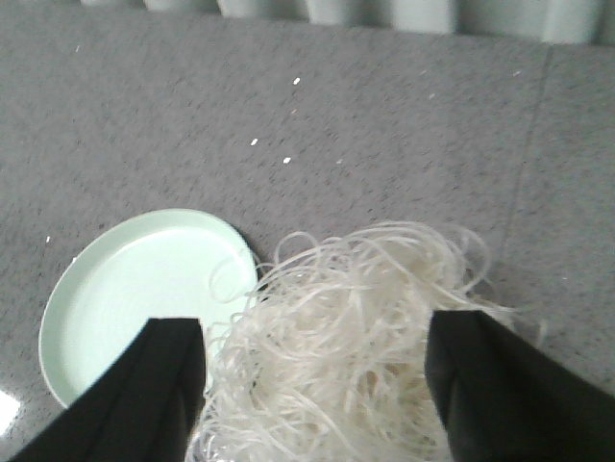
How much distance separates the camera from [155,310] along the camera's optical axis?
1.315ft

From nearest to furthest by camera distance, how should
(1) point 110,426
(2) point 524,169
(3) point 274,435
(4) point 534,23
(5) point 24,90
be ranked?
1. (1) point 110,426
2. (3) point 274,435
3. (2) point 524,169
4. (4) point 534,23
5. (5) point 24,90

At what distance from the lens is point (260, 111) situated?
51.3cm

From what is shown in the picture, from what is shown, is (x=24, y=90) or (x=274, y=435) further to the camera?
(x=24, y=90)

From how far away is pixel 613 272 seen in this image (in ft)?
1.14

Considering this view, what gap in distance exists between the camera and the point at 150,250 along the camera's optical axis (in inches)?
17.12

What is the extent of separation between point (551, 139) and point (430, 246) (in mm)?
216

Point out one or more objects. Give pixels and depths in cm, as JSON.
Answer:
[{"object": "vermicelli", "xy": [336, 337], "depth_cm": 26.2}, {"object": "plate", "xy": [135, 290], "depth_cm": 41.6}]

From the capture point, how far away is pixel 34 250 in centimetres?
47.0

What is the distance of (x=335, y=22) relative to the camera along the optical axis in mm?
571

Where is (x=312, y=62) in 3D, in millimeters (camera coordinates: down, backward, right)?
(-179, -540, 9)

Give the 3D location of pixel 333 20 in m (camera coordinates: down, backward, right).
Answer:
(-0.238, -0.569, 0.035)

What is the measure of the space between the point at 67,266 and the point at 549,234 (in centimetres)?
42.3

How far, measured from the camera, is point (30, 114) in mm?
593

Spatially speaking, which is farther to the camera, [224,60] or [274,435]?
[224,60]

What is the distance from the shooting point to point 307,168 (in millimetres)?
456

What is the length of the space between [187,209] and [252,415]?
0.24m

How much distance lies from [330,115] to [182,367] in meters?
0.43
